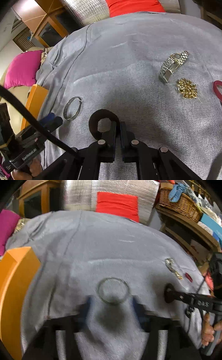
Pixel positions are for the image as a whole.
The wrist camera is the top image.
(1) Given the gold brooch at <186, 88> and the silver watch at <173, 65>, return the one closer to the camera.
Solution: gold brooch
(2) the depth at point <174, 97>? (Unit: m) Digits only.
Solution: 0.109
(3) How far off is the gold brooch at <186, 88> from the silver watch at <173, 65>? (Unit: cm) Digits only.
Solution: 5.2
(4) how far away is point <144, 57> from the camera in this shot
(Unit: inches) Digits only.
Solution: 7.1
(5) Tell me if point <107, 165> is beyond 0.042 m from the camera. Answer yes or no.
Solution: Yes
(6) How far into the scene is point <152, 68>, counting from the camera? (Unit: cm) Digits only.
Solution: 15.2
